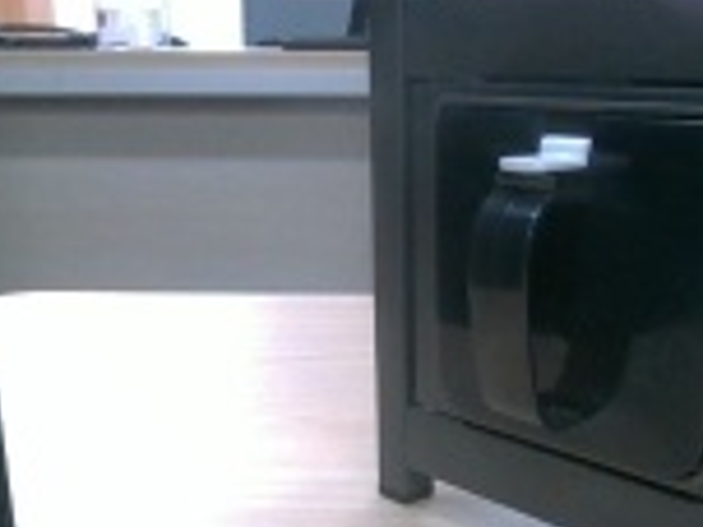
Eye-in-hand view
What's the depth to point <173, 242>?
(1) 1.68 meters (2) 0.91 meters
(1)
Please estimate how far point <173, 71> lies from point <358, 177>.
(1) 1.00 meters (2) 0.58 meters (3) 1.74 meters (4) 0.33 meters
(4)
How far away from the viewer does point <201, 288> sit?
(1) 6.93 meters (2) 3.42 meters (3) 1.69 meters
(3)
what depth is point <205, 279> at
(1) 2.57 meters (2) 1.69 meters
(2)
depth from camera for point <289, 265>
(1) 3.11 meters (2) 5.76 meters (3) 1.68 meters (4) 10.65 meters
(3)
Range to point <358, 177>?
(1) 1.65 meters (2) 2.68 meters
(1)
Depth of point <173, 71> from the viewer?
(1) 5.43 meters (2) 1.61 meters (3) 2.41 meters (4) 3.62 meters
(2)
